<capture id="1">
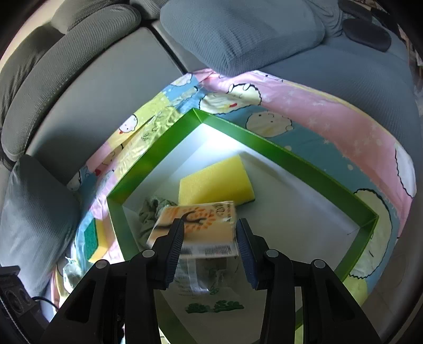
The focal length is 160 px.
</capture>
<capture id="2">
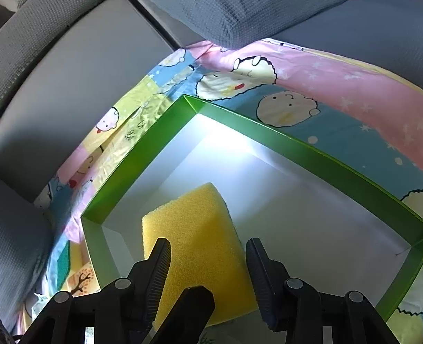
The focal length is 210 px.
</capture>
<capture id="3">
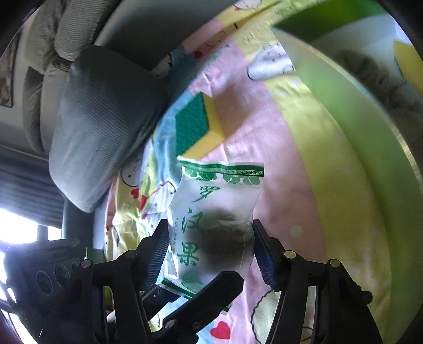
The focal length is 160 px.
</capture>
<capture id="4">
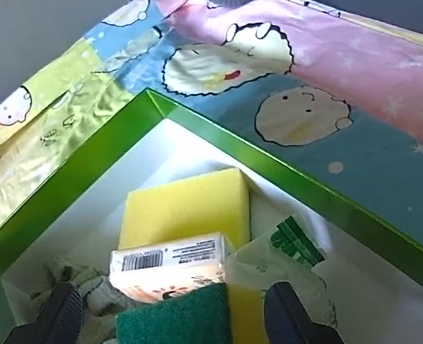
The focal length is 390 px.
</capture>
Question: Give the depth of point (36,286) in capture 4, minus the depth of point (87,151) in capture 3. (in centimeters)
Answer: -6.4 cm

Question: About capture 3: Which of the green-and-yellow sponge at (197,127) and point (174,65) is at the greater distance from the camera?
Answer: point (174,65)

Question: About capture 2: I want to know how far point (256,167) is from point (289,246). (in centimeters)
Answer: 9.1 cm

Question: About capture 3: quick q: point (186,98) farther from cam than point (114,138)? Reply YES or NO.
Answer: NO

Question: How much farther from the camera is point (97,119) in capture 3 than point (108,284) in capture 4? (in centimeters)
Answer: 4.3 cm

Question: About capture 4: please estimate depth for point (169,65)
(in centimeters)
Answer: 45.6 cm

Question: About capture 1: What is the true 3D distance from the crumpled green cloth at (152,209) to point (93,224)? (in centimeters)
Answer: 19.6 cm

